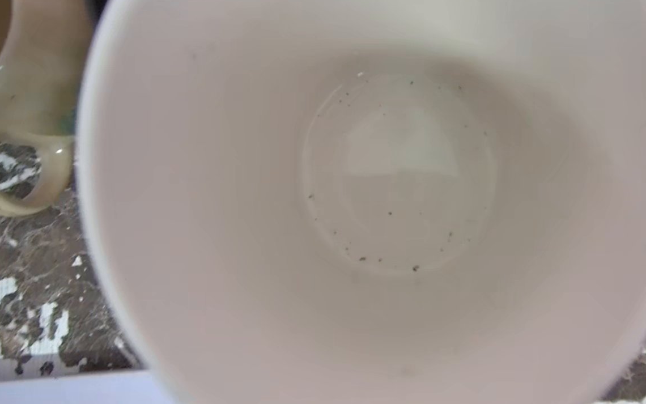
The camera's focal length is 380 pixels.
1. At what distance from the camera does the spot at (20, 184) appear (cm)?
Roughly 32.9 centimeters.
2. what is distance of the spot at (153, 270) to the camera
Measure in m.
Roughly 0.066 meters.
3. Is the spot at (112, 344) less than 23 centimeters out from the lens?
No.
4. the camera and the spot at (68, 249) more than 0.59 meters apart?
No.
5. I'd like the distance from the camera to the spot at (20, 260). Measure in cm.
Roughly 32.6 centimeters.
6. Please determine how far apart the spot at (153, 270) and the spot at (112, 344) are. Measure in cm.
Roughly 27.2 centimeters.
